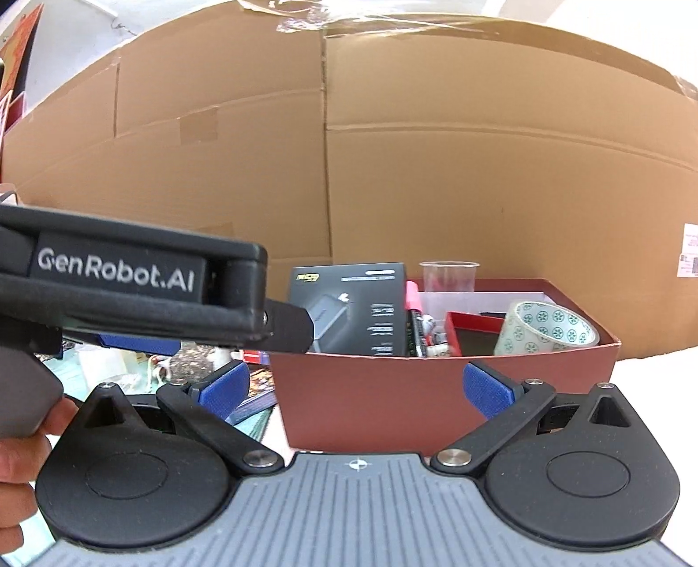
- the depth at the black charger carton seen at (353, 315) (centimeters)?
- 26.0 cm
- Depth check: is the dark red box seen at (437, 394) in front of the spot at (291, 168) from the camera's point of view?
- yes
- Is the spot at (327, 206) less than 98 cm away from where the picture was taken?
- yes
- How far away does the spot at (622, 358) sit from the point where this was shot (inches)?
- 15.2 in
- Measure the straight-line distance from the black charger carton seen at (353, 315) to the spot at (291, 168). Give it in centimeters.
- 22.2 cm
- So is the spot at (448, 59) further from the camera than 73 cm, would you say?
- no
